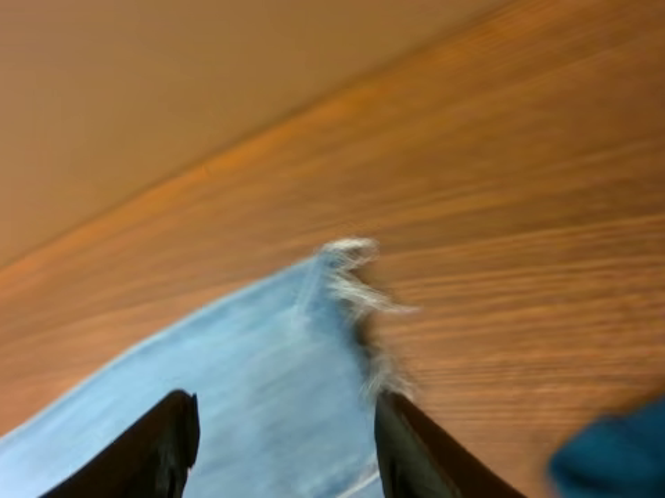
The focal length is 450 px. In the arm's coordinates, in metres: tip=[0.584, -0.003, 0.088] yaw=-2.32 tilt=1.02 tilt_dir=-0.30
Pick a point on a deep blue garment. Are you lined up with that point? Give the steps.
Deep blue garment: at (655, 454)
Going straight down, the gripper lands at: (435, 433)
Offset right in the image: about 0.062 m
Offset up in the image: about -0.008 m
Image right, in the arm's axes = (cos(yaw), sin(yaw)) = (cos(-2.32), sin(-2.32)) = (-0.681, -0.732)
Image up, in the arm's axes = (-sin(yaw), cos(yaw)) = (0.732, -0.681)
Move = offset right * image right + offset up * image up = 0.062 * (-0.681, -0.732) + (-0.008) * (0.732, -0.681) = (-0.048, -0.040) m
New position = tip + move = (0.584, -0.003) + (-0.048, -0.040) = (0.536, -0.043) m
Distance to move = sqrt((-0.048)^2 + (-0.040)^2) = 0.062 m
Lined up (within 0.02 m)? 0.062 >= 0.02, so no
